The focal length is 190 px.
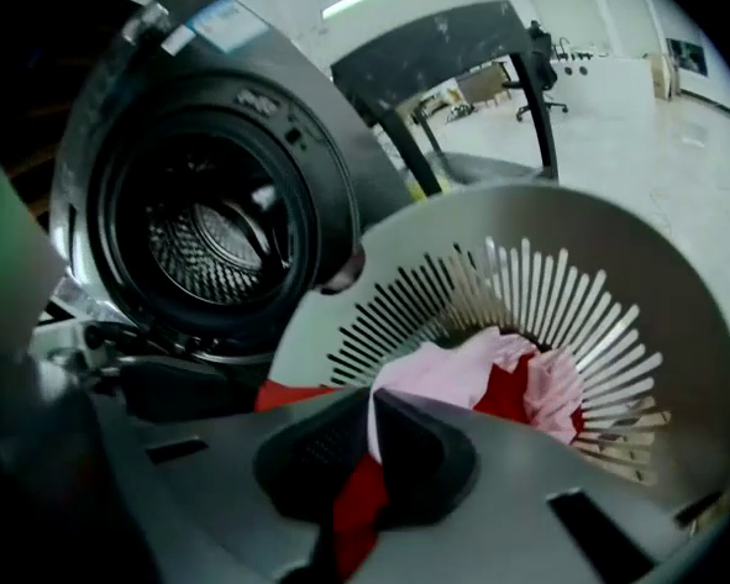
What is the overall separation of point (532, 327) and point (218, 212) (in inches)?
36.31

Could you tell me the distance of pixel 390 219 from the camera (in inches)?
8.12

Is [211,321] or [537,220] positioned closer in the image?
[537,220]

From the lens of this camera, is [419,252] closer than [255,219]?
Yes

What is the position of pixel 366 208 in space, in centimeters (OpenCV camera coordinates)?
(0.1, -12.4, 26.1)

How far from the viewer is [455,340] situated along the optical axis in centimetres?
35.0

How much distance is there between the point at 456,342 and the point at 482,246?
231 millimetres

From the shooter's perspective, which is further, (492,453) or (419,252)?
(419,252)

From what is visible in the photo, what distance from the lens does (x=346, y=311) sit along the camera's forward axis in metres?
0.258

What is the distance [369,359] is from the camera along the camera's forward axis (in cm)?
28.5

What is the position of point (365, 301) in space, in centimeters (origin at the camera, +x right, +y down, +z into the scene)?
(0.0, 1.4, 26.7)

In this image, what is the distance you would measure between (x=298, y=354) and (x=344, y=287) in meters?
0.127

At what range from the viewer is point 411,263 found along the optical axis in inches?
9.64

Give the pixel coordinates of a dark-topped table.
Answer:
(442, 48)

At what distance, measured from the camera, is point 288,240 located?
697 millimetres

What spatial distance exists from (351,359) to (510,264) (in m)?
0.246

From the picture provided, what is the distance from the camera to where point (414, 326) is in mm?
318

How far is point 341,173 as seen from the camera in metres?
0.228
